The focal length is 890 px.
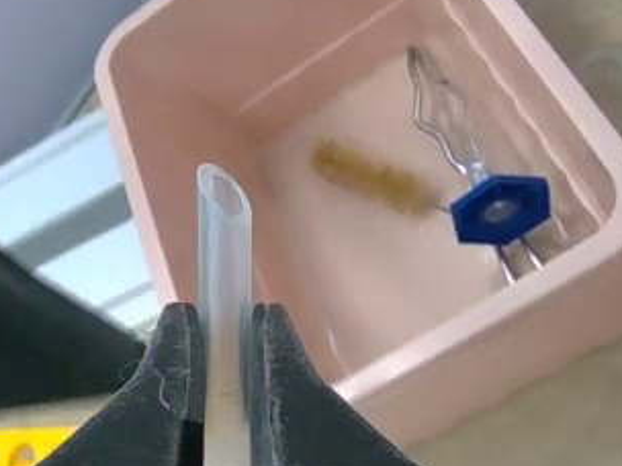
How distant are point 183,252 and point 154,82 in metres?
0.14

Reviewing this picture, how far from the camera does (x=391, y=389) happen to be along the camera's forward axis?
1.183ft

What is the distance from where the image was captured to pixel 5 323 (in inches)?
8.49

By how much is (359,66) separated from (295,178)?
86 millimetres

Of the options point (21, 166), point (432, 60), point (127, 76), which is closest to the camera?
point (127, 76)

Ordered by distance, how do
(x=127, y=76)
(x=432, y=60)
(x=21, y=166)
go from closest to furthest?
(x=127, y=76) < (x=432, y=60) < (x=21, y=166)

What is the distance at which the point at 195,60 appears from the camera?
557 mm

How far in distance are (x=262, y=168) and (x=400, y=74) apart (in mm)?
113

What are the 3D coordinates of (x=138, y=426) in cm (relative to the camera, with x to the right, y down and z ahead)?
(-1.8, 2.0, 9.0)

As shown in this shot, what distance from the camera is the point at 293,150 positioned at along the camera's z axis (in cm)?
61.4

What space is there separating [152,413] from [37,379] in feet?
0.45

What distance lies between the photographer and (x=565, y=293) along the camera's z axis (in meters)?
0.35

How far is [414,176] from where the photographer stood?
1.827 feet

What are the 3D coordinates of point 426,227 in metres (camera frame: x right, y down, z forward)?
(0.068, -0.003, 0.542)

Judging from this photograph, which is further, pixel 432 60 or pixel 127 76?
pixel 432 60

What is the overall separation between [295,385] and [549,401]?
0.39m

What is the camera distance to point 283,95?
599 mm

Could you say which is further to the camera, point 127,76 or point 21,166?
point 21,166

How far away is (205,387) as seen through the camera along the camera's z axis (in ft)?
0.34

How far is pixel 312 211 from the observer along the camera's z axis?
586 mm

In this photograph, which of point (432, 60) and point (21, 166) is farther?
point (21, 166)

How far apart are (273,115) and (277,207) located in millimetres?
64

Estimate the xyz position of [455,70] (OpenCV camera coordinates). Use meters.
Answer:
(0.090, -0.103, 0.572)
